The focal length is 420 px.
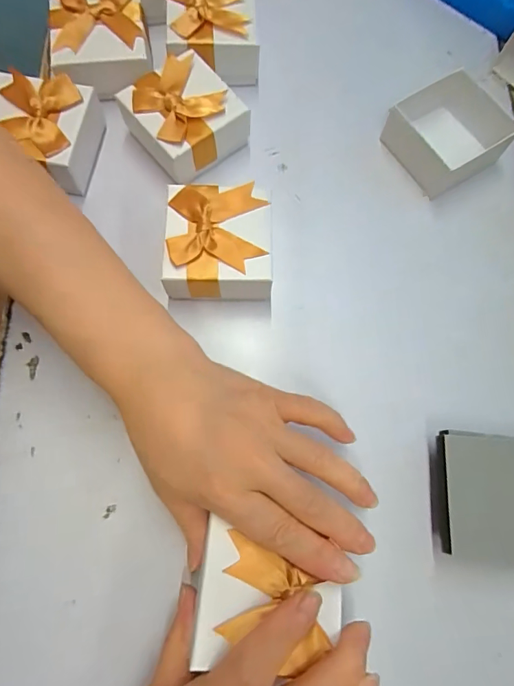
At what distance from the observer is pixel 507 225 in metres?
0.32

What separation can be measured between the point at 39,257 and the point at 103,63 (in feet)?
0.64

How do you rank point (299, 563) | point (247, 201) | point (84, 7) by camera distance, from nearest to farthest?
point (299, 563) → point (247, 201) → point (84, 7)

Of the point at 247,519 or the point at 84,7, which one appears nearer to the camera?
the point at 247,519

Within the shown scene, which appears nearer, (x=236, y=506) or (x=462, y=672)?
(x=236, y=506)

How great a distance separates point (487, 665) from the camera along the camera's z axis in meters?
0.24

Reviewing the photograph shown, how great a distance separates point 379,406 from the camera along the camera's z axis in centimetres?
28.4

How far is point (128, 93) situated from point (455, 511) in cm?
34.7

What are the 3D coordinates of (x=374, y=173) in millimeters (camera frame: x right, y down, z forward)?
(94, -135, 336)

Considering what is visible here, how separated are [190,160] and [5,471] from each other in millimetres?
243

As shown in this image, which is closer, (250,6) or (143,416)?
(143,416)

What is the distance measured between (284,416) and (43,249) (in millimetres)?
147

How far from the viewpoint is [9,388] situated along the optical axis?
10.94 inches

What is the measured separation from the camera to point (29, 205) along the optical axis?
0.682 feet

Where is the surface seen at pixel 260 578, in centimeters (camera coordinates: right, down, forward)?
(0.2, 11.5, 20.6)

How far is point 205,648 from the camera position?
19.4 centimetres

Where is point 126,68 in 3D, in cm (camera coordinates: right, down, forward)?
(-9.7, -20.4, 31.4)

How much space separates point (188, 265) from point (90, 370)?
0.291 ft

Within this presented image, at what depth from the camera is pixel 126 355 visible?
8.28 inches

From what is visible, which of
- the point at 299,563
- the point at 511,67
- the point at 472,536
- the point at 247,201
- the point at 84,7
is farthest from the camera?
the point at 511,67

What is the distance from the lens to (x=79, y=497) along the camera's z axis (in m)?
0.26

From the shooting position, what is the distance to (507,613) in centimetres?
24.4

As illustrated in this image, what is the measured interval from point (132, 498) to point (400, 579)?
169 mm
